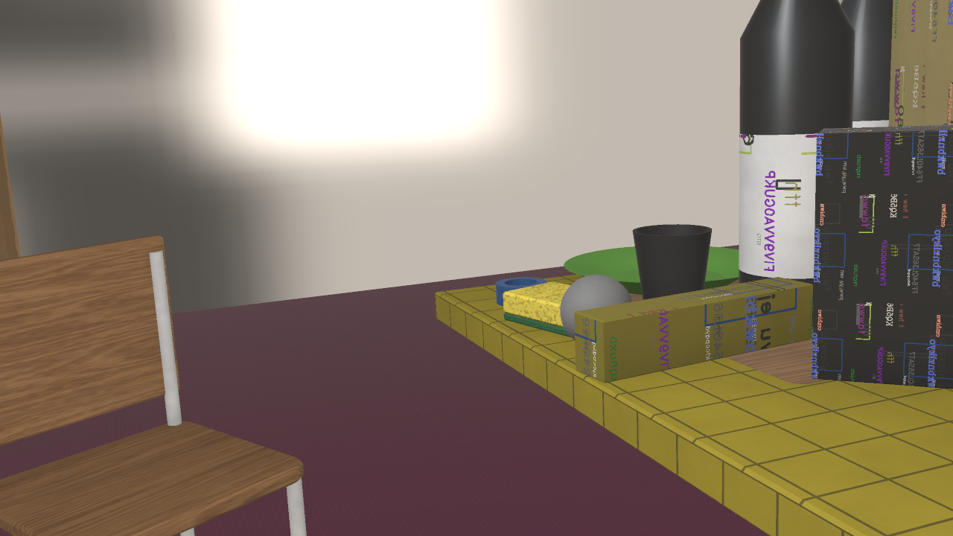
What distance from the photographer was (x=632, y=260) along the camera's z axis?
1.01 m

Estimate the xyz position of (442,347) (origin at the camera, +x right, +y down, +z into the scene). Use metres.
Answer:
(-0.150, 0.352, 4.091)

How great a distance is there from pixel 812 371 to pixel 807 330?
3.86 inches

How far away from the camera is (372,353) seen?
4038 millimetres

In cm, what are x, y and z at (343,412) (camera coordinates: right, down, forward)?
(-47.6, 51.8, 329.6)

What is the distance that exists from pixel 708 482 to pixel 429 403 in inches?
113.44

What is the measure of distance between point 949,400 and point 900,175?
14.1 cm

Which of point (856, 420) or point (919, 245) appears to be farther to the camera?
point (919, 245)

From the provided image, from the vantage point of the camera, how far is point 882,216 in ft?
1.90

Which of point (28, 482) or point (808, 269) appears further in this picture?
point (28, 482)

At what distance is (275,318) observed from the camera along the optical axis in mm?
4782

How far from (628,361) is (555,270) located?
5.08m

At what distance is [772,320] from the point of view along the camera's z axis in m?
0.69

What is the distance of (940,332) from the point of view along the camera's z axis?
580 mm

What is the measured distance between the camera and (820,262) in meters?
0.60

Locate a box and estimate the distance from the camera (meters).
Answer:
(691, 327), 0.655 meters

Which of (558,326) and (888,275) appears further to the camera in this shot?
(558,326)

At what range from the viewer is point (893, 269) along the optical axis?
0.58 m
